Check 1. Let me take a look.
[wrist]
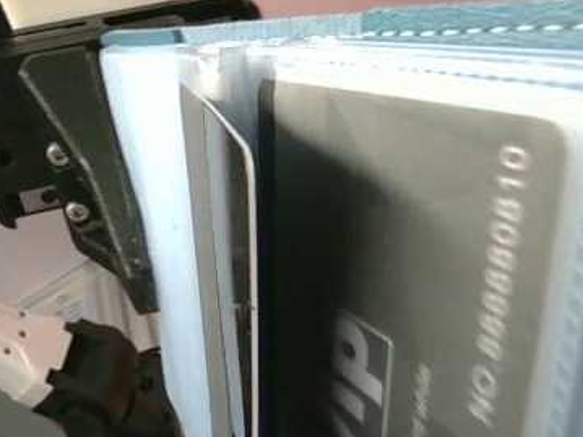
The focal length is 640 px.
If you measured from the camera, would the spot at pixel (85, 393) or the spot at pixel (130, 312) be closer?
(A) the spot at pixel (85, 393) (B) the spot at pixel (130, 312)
(A) the spot at pixel (85, 393)
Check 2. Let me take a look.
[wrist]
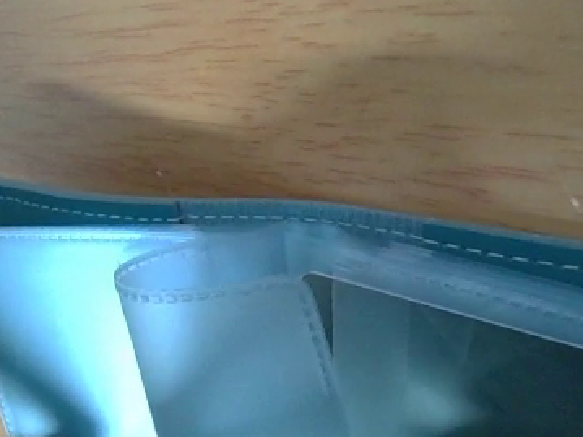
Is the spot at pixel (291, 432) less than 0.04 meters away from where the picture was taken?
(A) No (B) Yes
(A) No
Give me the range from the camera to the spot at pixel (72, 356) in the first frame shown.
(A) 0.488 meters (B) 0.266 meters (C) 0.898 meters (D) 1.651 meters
(A) 0.488 meters
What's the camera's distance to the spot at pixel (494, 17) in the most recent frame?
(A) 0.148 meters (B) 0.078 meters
(B) 0.078 meters
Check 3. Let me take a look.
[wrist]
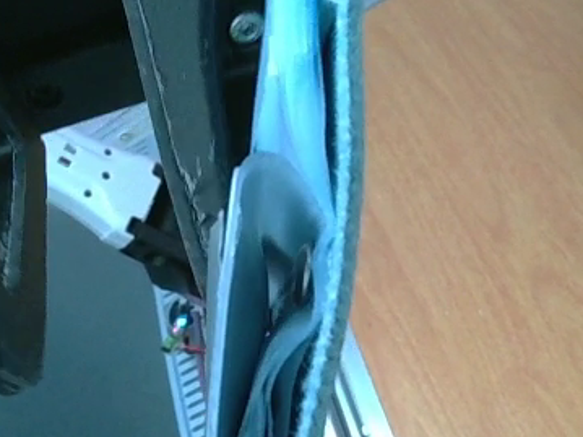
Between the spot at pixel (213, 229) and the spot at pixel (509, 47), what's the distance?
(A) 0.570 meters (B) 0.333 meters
(A) 0.570 meters
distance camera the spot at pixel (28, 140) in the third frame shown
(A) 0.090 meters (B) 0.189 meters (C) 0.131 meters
(C) 0.131 meters
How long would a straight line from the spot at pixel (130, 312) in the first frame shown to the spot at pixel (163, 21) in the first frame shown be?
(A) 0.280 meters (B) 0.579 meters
(B) 0.579 meters
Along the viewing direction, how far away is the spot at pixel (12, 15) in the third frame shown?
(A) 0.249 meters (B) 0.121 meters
(B) 0.121 meters
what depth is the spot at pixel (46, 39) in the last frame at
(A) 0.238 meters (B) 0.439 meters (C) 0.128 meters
(C) 0.128 meters
